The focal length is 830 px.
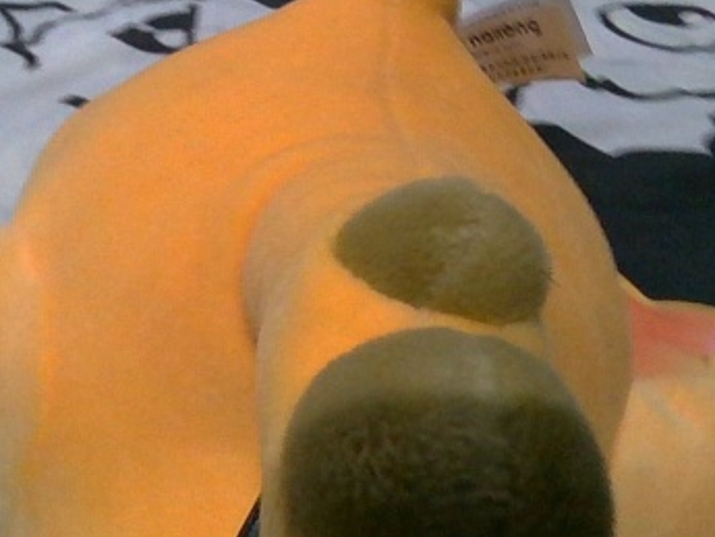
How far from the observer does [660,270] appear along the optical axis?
0.932 ft

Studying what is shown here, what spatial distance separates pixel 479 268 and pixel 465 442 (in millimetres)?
15

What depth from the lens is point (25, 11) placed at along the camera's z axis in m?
0.560

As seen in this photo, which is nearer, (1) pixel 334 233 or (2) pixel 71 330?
(1) pixel 334 233

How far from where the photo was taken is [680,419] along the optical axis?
0.436ft

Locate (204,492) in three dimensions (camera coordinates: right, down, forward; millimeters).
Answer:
(-19, 28, 102)

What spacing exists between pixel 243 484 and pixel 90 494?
22 mm

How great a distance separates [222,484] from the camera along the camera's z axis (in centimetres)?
10.2

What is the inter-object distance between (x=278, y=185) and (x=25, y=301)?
0.146 ft

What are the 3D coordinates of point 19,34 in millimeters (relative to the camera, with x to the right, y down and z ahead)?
(-223, -155, 522)

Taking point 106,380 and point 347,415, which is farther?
point 106,380

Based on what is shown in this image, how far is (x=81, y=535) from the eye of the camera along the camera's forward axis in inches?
4.17

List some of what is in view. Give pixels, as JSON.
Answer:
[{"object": "plush toy", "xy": [258, 270]}]

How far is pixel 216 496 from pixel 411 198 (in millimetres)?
52

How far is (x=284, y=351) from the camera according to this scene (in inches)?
2.66

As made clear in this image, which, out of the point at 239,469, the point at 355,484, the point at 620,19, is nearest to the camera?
the point at 355,484

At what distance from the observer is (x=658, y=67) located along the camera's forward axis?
442 millimetres

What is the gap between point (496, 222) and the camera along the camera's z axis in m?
0.066
